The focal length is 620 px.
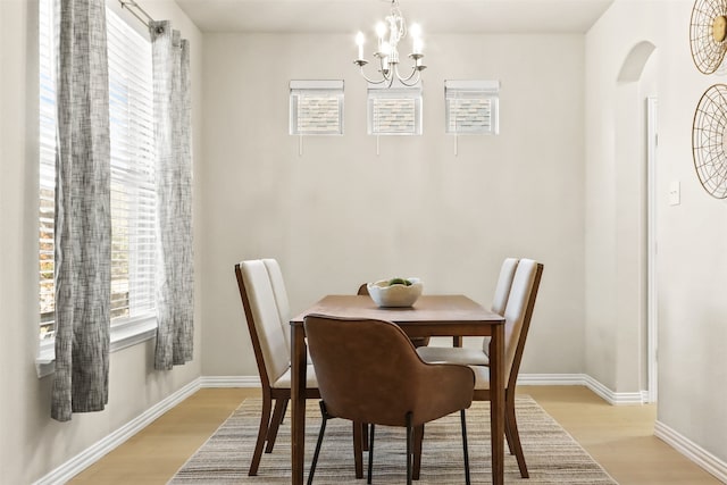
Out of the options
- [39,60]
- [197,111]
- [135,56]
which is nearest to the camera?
[39,60]

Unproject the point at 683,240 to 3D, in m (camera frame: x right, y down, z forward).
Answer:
(1.63, -0.01, 3.16)

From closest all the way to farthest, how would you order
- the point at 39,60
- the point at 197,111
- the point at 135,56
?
the point at 39,60 < the point at 135,56 < the point at 197,111

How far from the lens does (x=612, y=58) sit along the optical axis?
4246 millimetres

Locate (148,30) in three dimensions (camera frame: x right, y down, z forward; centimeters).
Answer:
(-131, -129, 379)

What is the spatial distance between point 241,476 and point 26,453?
89 centimetres

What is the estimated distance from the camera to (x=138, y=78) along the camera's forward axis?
3.72 meters

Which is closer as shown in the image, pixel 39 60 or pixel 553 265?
pixel 39 60

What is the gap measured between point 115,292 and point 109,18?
4.85 feet

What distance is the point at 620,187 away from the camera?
4.21 m

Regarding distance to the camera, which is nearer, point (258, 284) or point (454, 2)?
point (258, 284)

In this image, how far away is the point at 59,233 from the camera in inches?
100

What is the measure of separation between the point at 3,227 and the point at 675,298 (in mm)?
3131

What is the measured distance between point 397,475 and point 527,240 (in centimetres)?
251

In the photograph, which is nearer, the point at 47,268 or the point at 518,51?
the point at 47,268

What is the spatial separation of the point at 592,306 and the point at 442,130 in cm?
174

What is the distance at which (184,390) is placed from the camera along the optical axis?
439 centimetres

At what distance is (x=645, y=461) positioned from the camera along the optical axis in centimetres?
302

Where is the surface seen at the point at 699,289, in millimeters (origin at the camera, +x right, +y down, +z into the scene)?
(1620, 225, 2998)

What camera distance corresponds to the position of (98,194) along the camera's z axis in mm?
2801

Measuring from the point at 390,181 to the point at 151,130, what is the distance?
70.4 inches

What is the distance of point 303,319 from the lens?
2.28 metres

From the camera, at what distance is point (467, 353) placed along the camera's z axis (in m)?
3.22
